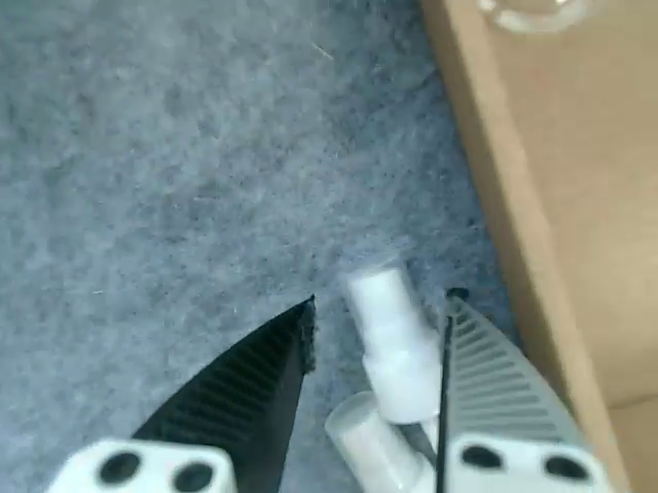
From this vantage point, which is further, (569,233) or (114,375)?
(114,375)

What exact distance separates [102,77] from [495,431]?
0.13 metres

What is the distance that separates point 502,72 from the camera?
0.12 meters

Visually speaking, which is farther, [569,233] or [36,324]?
[36,324]

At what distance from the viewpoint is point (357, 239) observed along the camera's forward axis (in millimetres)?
131

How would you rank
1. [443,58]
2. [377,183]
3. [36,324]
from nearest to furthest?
[443,58] < [377,183] < [36,324]

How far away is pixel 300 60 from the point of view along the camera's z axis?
0.12 meters

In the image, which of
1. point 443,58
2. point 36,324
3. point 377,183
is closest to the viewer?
point 443,58

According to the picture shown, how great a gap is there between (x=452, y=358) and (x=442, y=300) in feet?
0.10

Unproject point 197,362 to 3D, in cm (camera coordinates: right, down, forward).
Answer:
(-4.1, 3.6, 14.5)

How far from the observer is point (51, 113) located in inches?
5.21

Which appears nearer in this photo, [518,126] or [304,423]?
[518,126]

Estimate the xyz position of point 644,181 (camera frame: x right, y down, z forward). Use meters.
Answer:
(0.080, -0.016, 0.118)

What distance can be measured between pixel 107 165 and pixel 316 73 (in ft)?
0.21

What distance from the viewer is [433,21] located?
0.10 meters

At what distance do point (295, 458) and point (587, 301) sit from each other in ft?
0.33

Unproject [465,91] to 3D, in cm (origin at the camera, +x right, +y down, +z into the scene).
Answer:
(2.7, -3.0, 9.1)

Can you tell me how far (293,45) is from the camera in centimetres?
12.2

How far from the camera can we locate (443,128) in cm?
12.2

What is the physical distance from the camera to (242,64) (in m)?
0.12

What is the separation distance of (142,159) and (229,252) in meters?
0.04

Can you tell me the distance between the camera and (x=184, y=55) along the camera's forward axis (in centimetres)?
12.5

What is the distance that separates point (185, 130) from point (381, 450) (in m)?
0.10
